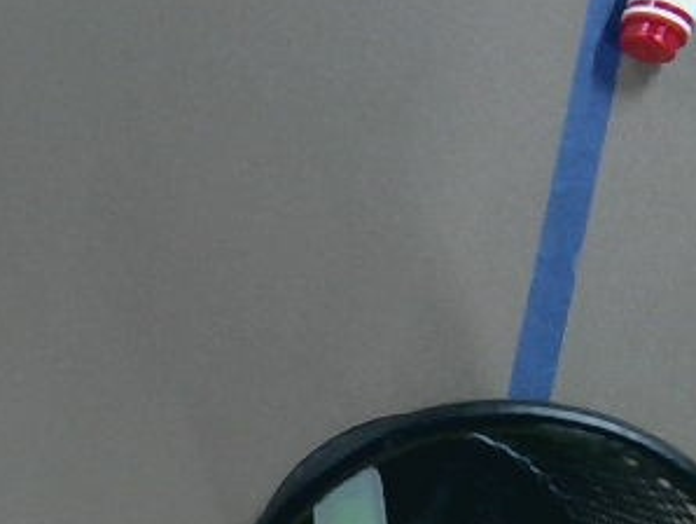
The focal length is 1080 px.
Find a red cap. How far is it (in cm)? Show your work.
Position in the image: (652, 40)
Endpoints: (622, 28), (678, 51)
Apparent size = sqrt((678 - 622)^2 + (51 - 28)^2) = 61 px
True size: about 1.3 cm
Depth = focal length * true size / apparent size = 1080 * 1.3 / 61 = 23.0 cm
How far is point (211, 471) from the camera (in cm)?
25.0
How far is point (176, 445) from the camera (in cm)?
25.0
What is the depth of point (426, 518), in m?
0.245
